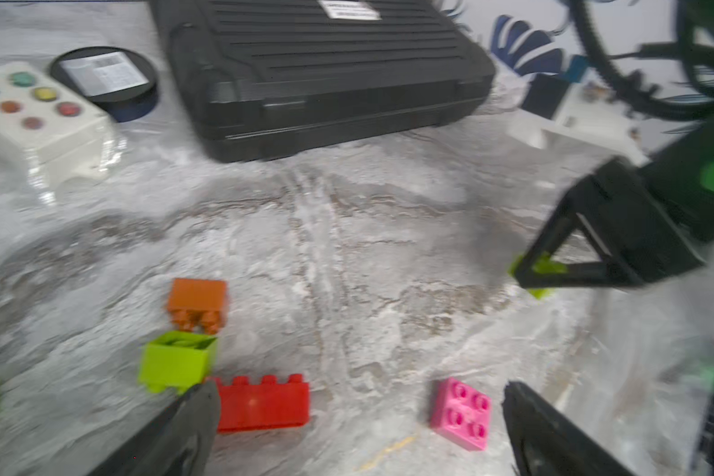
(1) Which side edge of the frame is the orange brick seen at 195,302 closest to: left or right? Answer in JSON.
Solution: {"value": "left"}
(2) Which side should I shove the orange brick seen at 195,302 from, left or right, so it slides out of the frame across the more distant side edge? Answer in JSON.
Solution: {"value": "left"}
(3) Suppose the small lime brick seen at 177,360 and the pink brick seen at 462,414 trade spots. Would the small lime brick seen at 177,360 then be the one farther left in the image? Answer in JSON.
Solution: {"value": "no"}
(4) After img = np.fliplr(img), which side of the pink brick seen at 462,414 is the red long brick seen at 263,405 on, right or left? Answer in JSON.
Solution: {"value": "right"}
